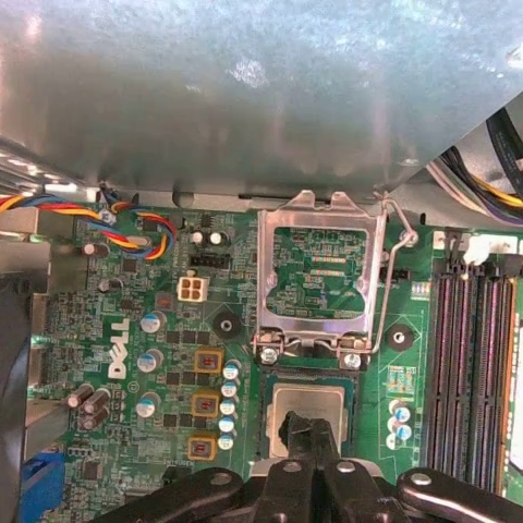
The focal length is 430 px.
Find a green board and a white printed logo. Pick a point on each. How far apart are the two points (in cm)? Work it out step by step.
Green board: at (117, 460), depth: about 18.9 cm
White printed logo: at (117, 369), depth: about 18.9 cm
Gap across the image: about 4.0 cm
Depth gap = 18.9 - 18.9 = 0.0 cm
Distance = sqrt(gap across the image^2 + depth gap^2) = sqrt(4.0^2 + 0.0^2) = 4.0 cm
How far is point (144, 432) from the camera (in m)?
0.189
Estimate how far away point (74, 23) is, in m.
0.062
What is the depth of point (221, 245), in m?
0.187
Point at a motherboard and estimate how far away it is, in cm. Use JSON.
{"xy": [148, 348], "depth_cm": 19.0}
